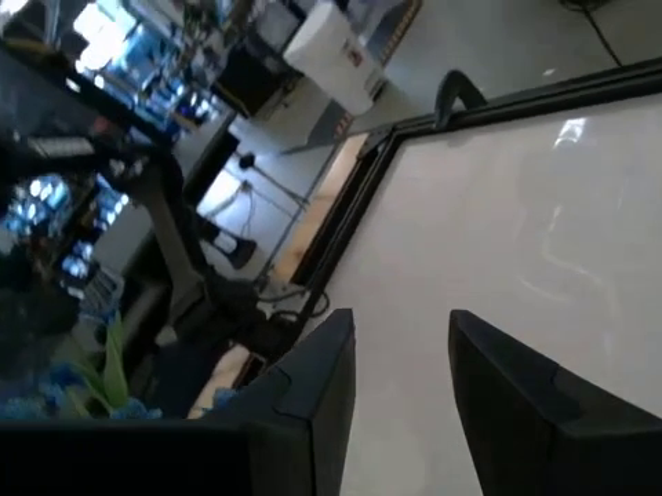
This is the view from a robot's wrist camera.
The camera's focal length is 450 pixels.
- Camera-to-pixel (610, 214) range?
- 0.374 meters.
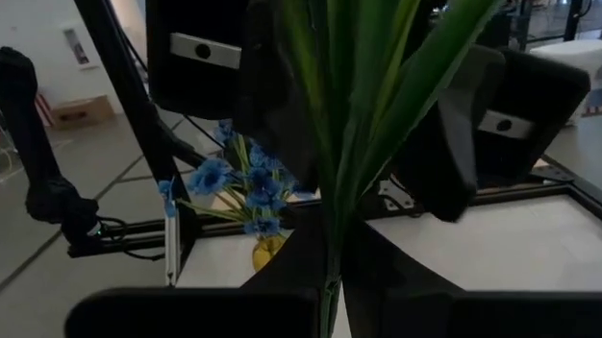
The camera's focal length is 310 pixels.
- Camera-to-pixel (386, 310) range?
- 0.061 meters.
